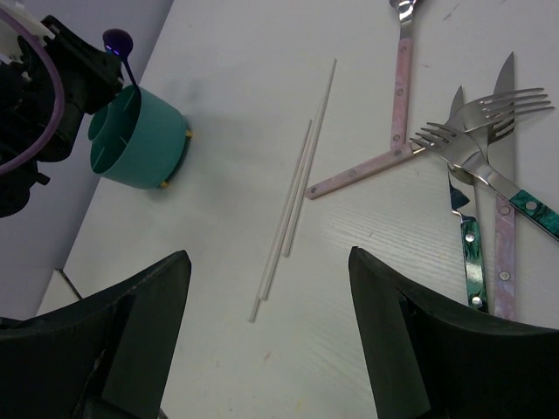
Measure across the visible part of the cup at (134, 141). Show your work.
Physical span ≈ 13.5 cm
Opposite edges: (113, 180), (159, 99)
Span in the image = sqrt((159 - 113)^2 + (180 - 99)^2) = 93 px
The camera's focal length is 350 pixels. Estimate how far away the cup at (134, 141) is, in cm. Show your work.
Distance = focal length * physical span / span in the image = 350 * 13.5 / 93 = 50.8 cm
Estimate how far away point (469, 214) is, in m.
0.257
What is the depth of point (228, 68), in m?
0.538
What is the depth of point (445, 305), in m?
0.084
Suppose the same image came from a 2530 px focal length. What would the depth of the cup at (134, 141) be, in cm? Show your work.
Distance = focal length * physical span / span in the image = 2530 * 13.5 / 93 = 367.3 cm
